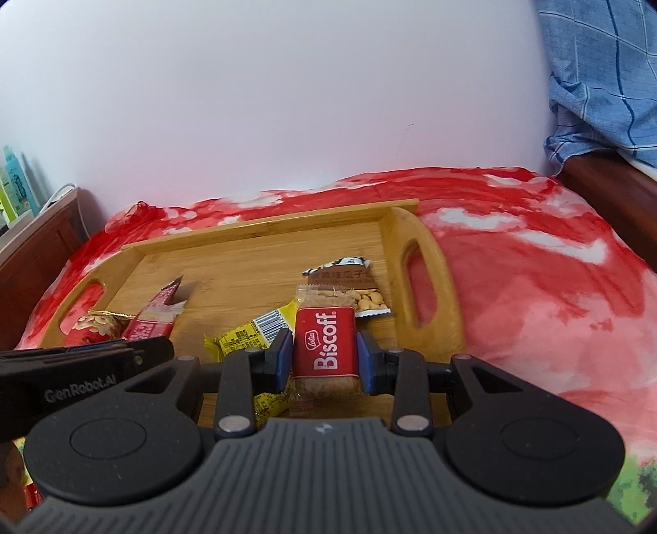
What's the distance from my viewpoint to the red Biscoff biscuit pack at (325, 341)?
0.135 metres

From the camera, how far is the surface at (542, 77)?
0.347 metres

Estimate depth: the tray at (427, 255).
0.200 metres

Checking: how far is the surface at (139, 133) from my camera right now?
0.467 metres

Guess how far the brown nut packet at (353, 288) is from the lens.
0.205 metres

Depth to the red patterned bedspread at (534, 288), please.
0.203 metres

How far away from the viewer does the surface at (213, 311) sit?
0.240 metres

